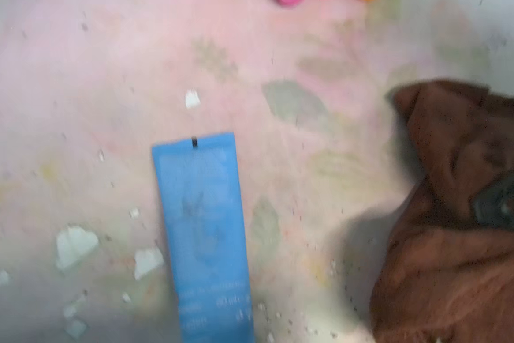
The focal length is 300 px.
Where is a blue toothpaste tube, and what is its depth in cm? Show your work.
Pixel: (196, 164)
Endpoints: (178, 307), (249, 296)
Size in pixels = √((249 - 178)² + (307 - 296)²) = 72 px
True size ≈ 3.2 cm
Depth = focal length × true size / size in pixels = 300 × 3.2 / 72 = 13.3 cm
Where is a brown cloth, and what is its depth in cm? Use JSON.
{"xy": [449, 293], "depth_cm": 13.0}
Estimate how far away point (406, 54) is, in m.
0.220
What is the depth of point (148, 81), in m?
0.173
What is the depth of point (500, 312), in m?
0.159
